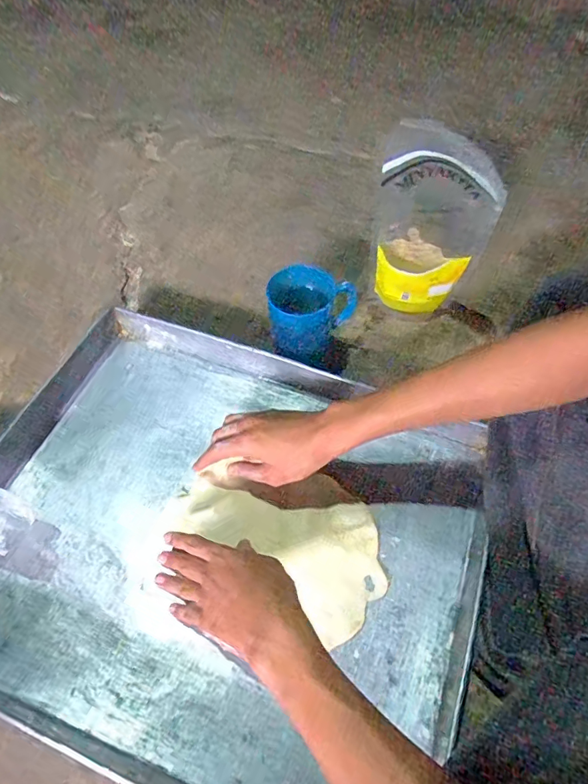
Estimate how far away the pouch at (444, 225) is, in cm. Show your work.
Edge pixels: (439, 122), (421, 315)
Physical size ≈ 24.3 cm
Size in the image = √((439 − 421)² + (315 − 122)²) = 194 px
Focal length ≈ 470 px
Distance = focal length × physical size ÷ size in the image = 470 × 24.3 ÷ 194 = 58.9 cm
